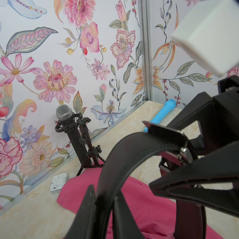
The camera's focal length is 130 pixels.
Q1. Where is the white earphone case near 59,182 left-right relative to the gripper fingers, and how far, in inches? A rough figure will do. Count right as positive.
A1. -6

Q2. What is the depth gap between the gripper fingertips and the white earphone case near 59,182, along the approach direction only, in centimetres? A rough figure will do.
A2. 25

